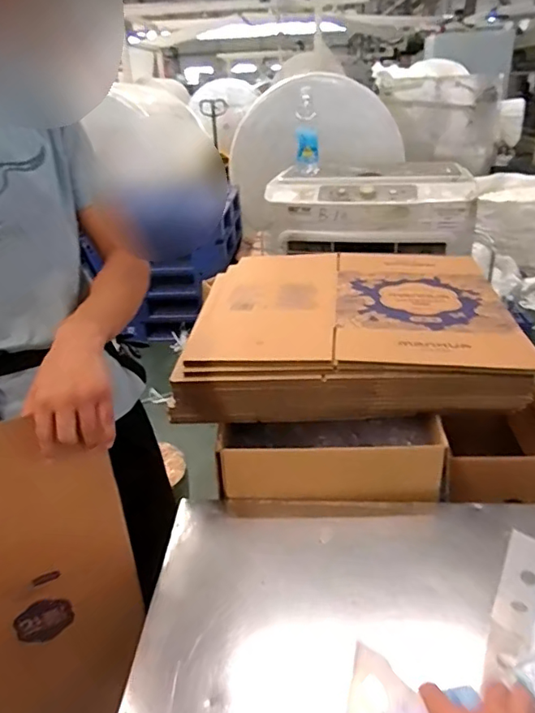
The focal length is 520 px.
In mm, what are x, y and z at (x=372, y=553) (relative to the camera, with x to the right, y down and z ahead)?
(151, 284, 746)

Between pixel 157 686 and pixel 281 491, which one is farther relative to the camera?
pixel 281 491

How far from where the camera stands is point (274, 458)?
84.4cm

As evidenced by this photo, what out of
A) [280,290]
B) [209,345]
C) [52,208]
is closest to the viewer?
[52,208]

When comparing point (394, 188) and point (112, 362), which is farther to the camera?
point (394, 188)

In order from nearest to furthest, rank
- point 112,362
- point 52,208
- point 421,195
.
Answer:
1. point 52,208
2. point 112,362
3. point 421,195

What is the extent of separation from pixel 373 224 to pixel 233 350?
2.457 feet

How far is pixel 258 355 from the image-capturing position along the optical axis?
0.912m

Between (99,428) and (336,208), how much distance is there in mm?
1100

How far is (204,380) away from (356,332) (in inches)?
11.59

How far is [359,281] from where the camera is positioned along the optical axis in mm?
1210

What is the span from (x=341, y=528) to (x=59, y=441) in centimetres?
43.4

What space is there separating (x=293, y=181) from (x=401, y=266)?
0.492 meters

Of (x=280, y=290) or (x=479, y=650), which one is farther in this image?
(x=280, y=290)

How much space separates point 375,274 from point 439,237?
337mm

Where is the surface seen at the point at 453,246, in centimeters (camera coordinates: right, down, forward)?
(52.7, -31.3, 146.9)

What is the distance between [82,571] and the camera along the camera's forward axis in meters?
0.700

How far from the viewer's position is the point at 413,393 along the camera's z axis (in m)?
0.852

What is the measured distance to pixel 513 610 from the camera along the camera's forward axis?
62.0cm

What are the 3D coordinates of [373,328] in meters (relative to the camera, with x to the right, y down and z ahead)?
(0.200, -0.052, 0.975)

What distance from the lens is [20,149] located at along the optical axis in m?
0.696

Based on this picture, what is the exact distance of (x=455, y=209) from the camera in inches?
56.22

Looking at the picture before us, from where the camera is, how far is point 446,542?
2.490 ft
